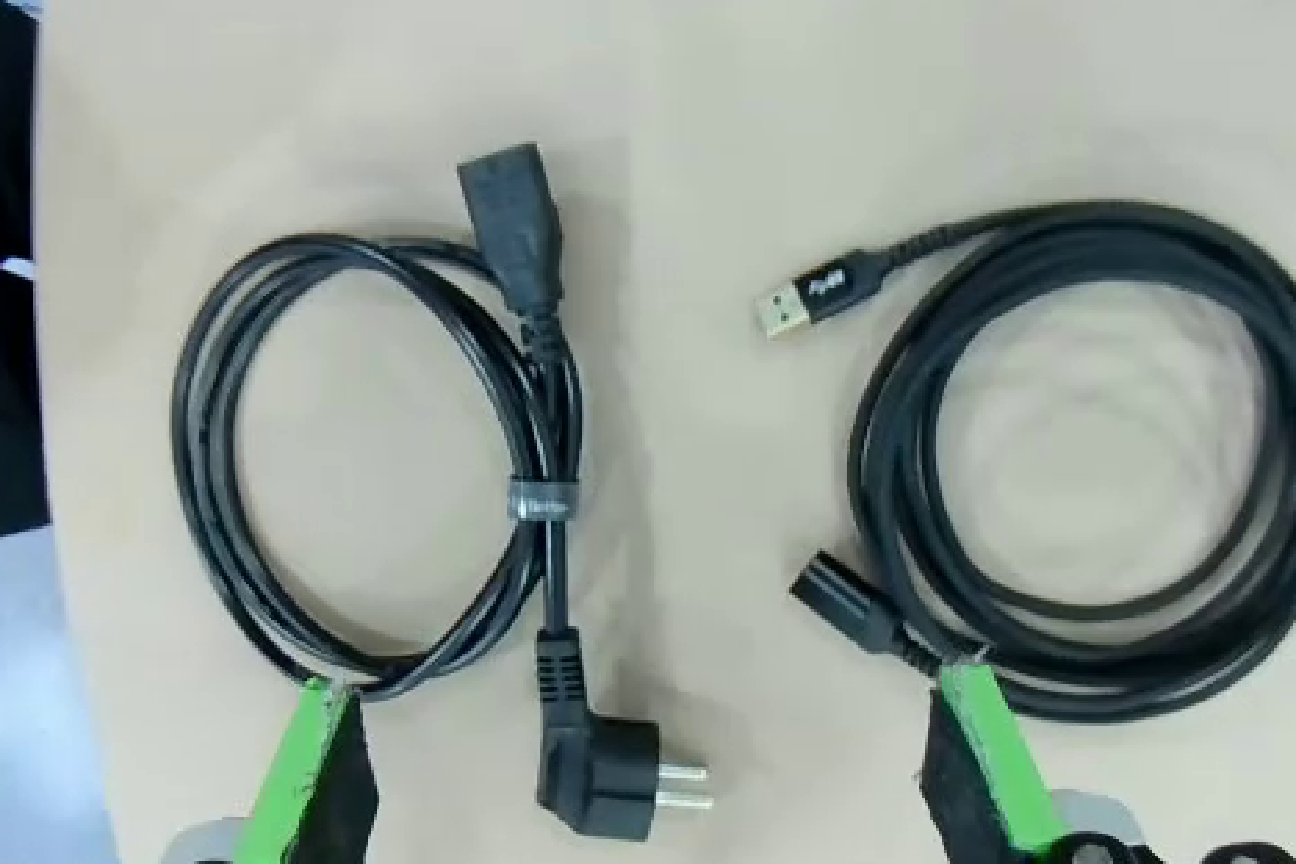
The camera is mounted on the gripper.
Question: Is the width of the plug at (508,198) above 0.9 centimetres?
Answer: Yes

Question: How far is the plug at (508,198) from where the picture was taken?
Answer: Maybe 263 millimetres.

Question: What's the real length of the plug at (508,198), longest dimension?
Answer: Roughly 47 millimetres at its longest.

